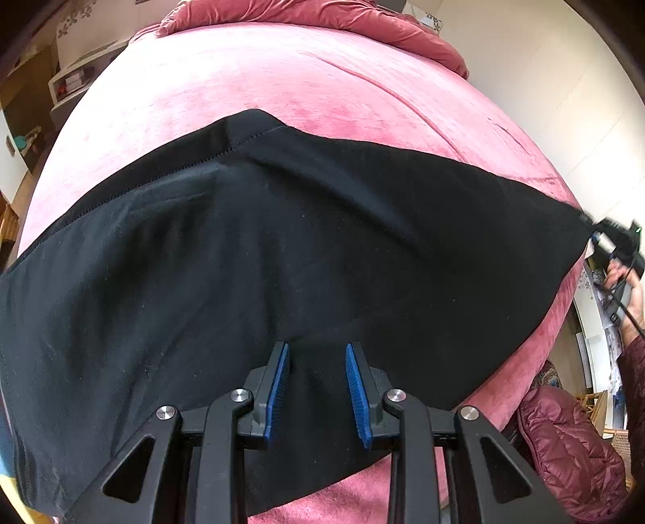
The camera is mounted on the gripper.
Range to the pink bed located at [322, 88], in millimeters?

Somewhere near 256 millimeters.

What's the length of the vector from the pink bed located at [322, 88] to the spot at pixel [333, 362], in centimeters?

Around 32.3 centimeters.

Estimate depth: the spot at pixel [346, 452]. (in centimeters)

It's roughly 10.8 centimeters from the lens.

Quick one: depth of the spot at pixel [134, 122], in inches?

Maybe 6.9 inches.

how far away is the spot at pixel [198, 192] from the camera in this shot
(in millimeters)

142 millimeters from the camera.

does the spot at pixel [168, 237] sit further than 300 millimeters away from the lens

No.

